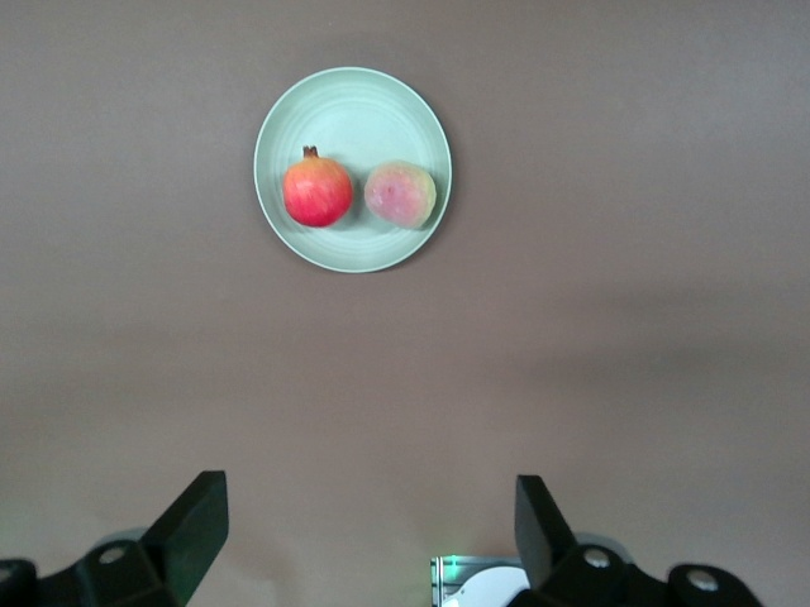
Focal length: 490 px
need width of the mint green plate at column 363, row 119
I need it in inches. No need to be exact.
Looks like 9 inches.

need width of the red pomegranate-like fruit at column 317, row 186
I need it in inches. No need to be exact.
Looks like 3 inches.

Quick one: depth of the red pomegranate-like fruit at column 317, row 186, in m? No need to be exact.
0.52 meters.

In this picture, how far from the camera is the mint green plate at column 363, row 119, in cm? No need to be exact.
About 56 centimeters.

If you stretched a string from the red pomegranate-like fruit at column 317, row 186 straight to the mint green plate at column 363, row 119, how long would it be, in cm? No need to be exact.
Roughly 11 centimeters in a straight line.

